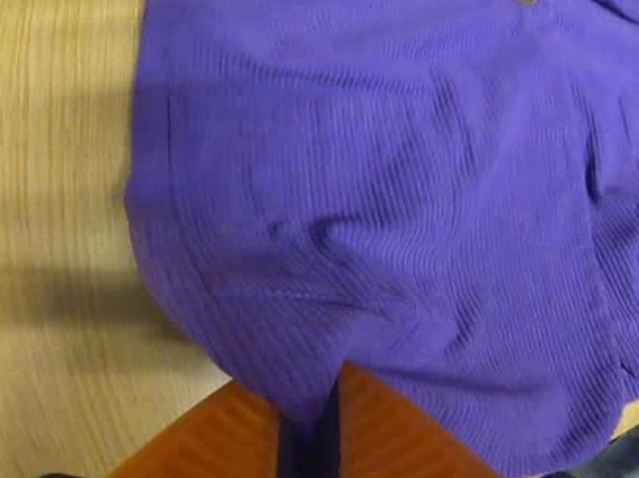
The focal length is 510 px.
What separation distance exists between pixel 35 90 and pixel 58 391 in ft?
0.509

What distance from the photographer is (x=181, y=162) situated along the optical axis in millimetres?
190

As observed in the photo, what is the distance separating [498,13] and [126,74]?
203 mm

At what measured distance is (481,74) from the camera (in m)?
0.228

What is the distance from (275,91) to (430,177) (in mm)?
79

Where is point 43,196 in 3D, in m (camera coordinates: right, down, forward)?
(-0.120, -0.017, 0.195)

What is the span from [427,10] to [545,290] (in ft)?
0.559

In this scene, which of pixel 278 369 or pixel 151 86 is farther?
pixel 151 86

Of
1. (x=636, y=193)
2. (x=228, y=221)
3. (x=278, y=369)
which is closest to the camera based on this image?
(x=278, y=369)

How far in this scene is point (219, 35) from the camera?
20.2 centimetres

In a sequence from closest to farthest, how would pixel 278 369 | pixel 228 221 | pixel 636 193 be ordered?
pixel 278 369 < pixel 228 221 < pixel 636 193

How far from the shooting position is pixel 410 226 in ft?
0.677

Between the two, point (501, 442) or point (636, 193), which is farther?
point (636, 193)

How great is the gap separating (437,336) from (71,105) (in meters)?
0.197

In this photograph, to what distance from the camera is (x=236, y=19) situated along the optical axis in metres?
0.206

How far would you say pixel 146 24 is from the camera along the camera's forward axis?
8.01 inches

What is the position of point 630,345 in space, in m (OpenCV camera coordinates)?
(0.159, 0.068, 0.219)

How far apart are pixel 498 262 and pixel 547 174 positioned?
0.059m

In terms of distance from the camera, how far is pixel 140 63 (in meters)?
0.201

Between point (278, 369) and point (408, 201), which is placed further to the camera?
point (408, 201)

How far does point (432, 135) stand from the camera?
21.5 centimetres

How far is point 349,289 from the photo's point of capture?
0.622 feet

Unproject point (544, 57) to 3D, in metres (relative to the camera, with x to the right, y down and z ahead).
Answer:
(0.126, -0.110, 0.241)
